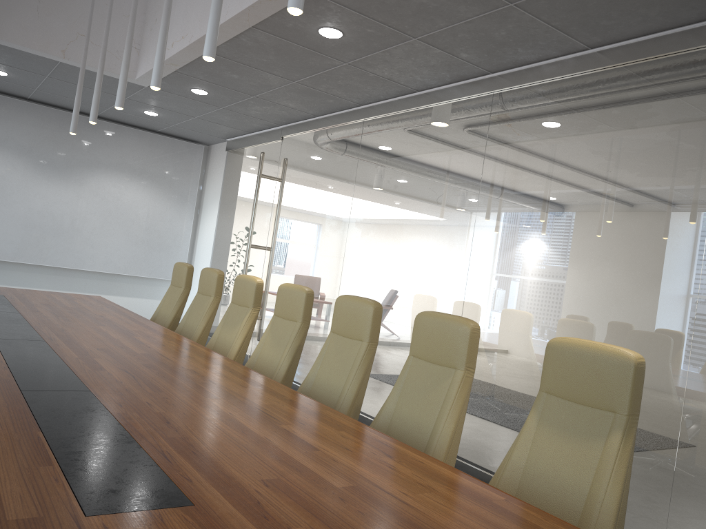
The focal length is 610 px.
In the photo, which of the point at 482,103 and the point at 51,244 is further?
the point at 51,244

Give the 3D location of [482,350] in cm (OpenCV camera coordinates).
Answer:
(111, 73, 522)

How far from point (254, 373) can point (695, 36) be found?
11.7 feet

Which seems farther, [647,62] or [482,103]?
[482,103]

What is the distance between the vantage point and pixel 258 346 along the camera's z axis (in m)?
4.57

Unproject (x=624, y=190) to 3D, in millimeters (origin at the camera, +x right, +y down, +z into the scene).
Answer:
(1930, -526, 4338)

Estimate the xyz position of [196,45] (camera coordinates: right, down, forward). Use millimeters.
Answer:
(-1497, -2096, 5836)

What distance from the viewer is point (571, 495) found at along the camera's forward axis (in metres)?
2.39

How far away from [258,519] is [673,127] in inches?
151

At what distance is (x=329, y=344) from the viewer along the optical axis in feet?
12.9

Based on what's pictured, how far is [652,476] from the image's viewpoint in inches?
155

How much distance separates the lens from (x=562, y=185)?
4771 millimetres

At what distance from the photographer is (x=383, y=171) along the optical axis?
6.70 metres

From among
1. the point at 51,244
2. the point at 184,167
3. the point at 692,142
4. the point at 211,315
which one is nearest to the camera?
the point at 692,142

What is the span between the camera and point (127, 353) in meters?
3.56

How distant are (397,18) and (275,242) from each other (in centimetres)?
446

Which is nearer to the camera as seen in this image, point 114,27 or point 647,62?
point 647,62

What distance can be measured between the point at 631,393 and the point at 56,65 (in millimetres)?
7342

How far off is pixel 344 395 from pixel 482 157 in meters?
2.89

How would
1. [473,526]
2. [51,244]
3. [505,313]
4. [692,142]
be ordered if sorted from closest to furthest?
[473,526] → [692,142] → [505,313] → [51,244]

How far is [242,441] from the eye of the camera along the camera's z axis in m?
2.16

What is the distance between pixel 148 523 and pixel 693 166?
3903mm

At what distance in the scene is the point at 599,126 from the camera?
4.57 metres
